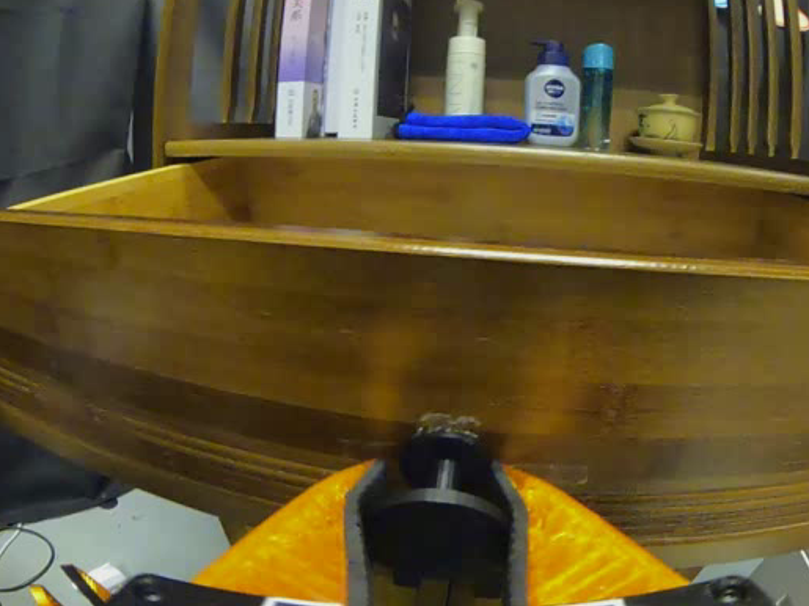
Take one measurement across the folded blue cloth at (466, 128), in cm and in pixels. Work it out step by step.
True size ≈ 13.3 cm
Opposite edges: (398, 126), (530, 131)
Apparent size = √((530 − 398)² + (131 − 126)²) = 132 px
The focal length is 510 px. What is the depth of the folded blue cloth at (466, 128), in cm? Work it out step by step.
Distance from the camera = focal length × true size / apparent size = 510 × 13.3 / 132 = 51.4 cm
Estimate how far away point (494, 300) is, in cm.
13.5
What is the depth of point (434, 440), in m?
0.14
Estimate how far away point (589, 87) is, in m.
0.54
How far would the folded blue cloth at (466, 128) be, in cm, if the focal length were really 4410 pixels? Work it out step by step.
Distance from the camera = focal length × true size / apparent size = 4410 × 13.3 / 132 = 444.3 cm
